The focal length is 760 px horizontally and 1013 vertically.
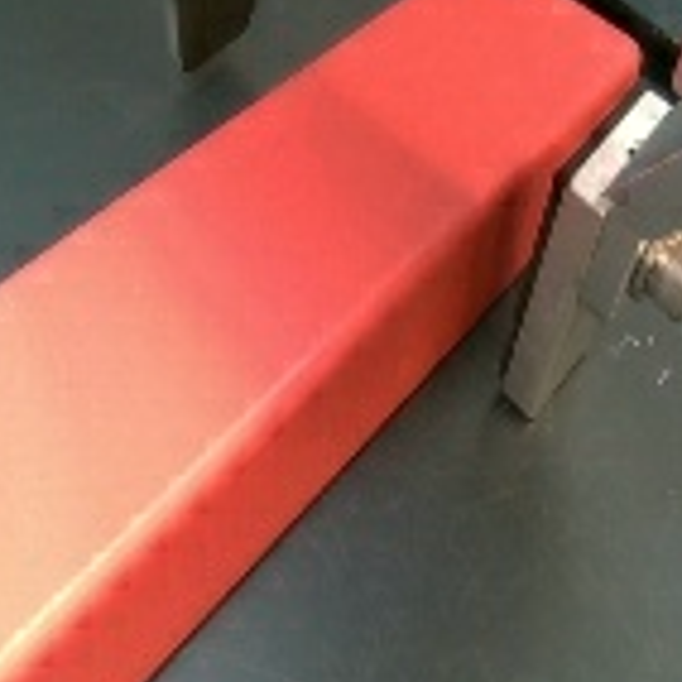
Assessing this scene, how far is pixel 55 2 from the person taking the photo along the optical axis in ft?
0.60

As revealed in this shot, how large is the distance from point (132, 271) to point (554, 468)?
0.07 meters

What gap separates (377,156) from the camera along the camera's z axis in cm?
12.1

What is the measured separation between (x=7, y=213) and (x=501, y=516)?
0.10 metres

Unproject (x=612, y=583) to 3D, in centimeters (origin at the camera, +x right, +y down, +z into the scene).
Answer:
(4.1, 2.8, 11.6)

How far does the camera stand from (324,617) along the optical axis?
4.31 inches

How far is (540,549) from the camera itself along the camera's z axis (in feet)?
0.39

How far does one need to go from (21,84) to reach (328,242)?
0.10 meters

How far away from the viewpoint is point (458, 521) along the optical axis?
11.9 cm

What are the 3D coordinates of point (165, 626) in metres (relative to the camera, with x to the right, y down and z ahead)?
(-0.023, 0.028, 0.098)

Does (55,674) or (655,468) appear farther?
(655,468)

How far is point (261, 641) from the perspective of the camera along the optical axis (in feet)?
0.35

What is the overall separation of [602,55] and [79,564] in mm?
113

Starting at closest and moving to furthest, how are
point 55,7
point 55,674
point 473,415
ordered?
point 55,674
point 473,415
point 55,7

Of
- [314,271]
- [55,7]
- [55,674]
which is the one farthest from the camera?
[55,7]

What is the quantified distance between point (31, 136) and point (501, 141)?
3.87 inches

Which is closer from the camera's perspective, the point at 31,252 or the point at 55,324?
the point at 55,324

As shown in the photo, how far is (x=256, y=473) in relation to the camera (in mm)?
98

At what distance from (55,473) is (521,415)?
77 millimetres

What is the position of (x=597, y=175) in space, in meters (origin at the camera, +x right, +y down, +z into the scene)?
(0.036, -0.017, 0.106)

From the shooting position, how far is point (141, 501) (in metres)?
0.09

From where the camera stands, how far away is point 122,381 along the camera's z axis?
96 millimetres
